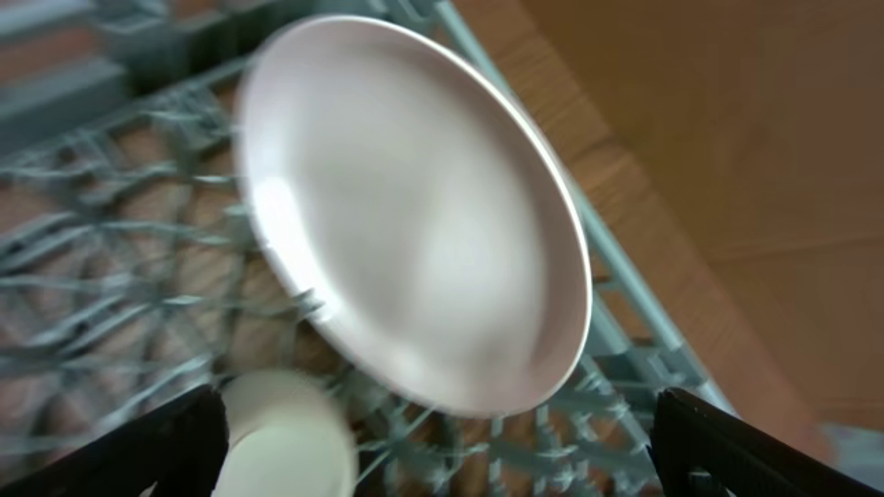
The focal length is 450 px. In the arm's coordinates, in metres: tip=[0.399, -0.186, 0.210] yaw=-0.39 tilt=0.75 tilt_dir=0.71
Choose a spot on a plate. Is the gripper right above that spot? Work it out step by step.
Plate: pixel (341, 112)
Spot straight below the gripper: (311, 370)
Gap right in the picture ≈ -0.011 m (as if seen from straight overhead; perspective puts the point's pixel right of the landing spot)
Gap up in the picture ≈ 0.110 m
Picture right, in the arm's axes = (cos(yaw), sin(yaw)) = (cos(-0.39), sin(-0.39)) = (0.925, -0.380)
Picture up, in the arm's axes = (-sin(yaw), cos(yaw)) = (0.380, 0.925)
Move = gap right * picture right + gap up * picture up = -0.011 * (0.925, -0.380) + 0.110 * (0.380, 0.925) = (0.032, 0.106) m
New position = tip + move = (0.399, -0.186) + (0.032, 0.106) = (0.431, -0.080) m
Distance to move = sqrt(0.032^2 + 0.106^2) = 0.111 m
Lined up (within 0.02 m)? 0.111 >= 0.02, so no
